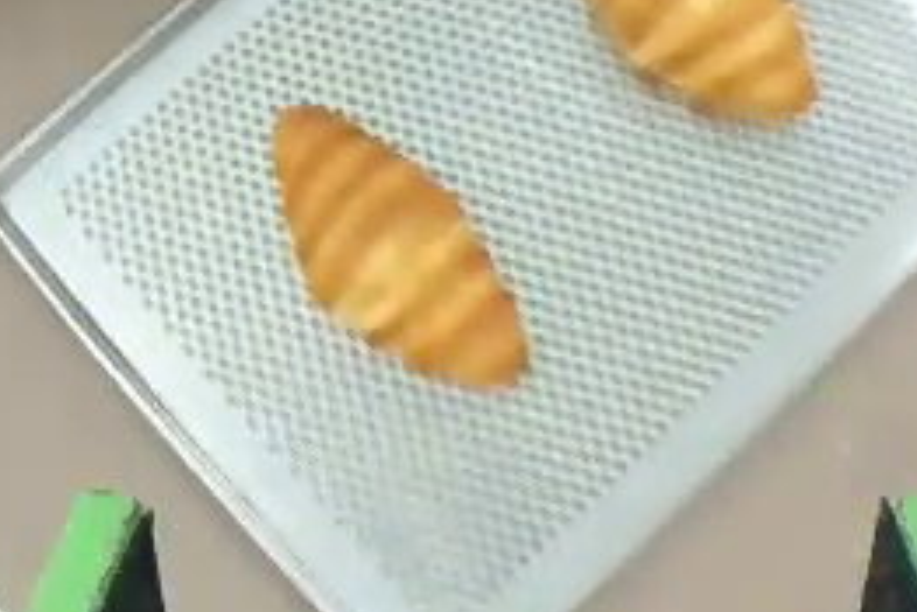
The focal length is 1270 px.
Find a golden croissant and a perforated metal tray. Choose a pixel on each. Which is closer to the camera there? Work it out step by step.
Golden croissant: at (393, 257), depth: about 49.2 cm
Perforated metal tray: at (691, 257), depth: about 54.5 cm
Comparison: 49.2 < 54.5
Closer to the camera: golden croissant
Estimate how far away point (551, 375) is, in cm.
53.2
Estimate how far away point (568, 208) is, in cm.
54.7
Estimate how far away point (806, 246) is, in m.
0.548
